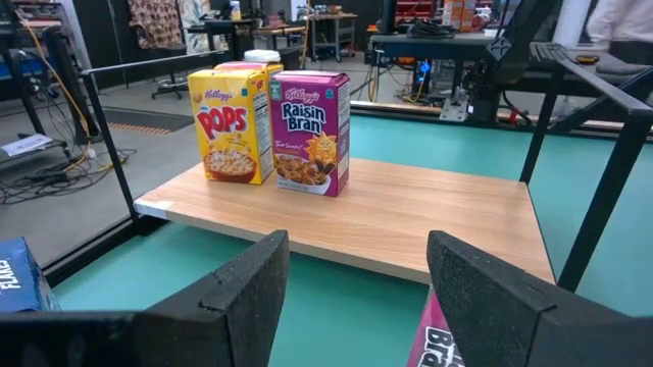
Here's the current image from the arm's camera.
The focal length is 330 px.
<question>Any idea how wide the pink Raisin Bran box near (309, 93) is in inches? Answer in a sentence.</question>
<answer>My estimate is 3.1 inches.</answer>
<question>How far back from the lens is the pink Raisin Bran box near (309, 93) in inches? Tell me briefly.</question>
<answer>Estimated at 12.3 inches.</answer>
<question>The pink Raisin Bran box near (309, 93) length in inches? Tell me briefly.</question>
<answer>Estimated 4.9 inches.</answer>
